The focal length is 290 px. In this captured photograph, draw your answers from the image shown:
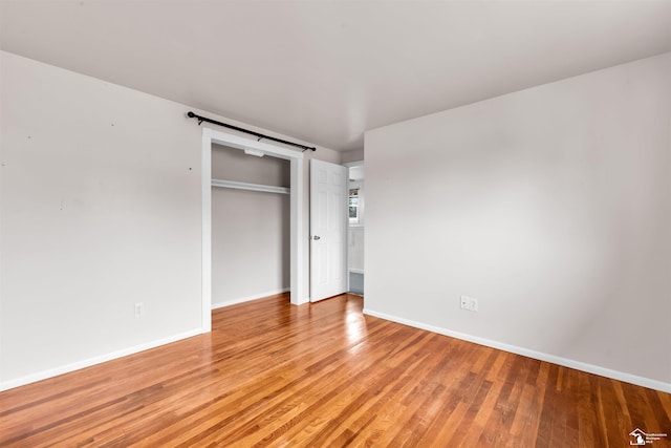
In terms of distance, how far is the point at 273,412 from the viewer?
1824 millimetres

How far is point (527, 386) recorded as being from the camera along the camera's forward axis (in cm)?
212

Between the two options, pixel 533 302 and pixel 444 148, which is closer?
pixel 533 302

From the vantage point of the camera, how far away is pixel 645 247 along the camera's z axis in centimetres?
212

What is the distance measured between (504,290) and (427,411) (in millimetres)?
1479

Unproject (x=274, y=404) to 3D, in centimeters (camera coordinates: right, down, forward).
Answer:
(-41, 120, 191)

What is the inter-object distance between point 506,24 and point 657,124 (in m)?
1.43

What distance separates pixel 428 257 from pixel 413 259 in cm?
18

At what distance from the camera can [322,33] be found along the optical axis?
1826mm

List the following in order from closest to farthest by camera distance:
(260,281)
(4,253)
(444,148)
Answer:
(4,253), (444,148), (260,281)

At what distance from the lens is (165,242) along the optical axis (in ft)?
9.34

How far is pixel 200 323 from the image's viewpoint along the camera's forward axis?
3.11 metres

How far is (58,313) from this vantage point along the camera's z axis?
7.42 ft

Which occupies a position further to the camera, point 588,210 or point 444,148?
point 444,148

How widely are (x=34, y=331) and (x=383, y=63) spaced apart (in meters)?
3.34

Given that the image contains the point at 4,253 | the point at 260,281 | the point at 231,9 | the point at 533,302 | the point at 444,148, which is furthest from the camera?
the point at 260,281

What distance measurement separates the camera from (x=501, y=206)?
2.75 m

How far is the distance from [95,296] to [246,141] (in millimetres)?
2167

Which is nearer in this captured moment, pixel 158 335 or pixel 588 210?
pixel 588 210

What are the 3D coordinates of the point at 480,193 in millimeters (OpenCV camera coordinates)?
(1458, -305, 2873)

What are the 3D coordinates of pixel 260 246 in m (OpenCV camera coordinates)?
(-1.19, 0.35, 4.54)

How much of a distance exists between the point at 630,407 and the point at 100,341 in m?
4.01

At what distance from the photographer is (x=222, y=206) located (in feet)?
13.5
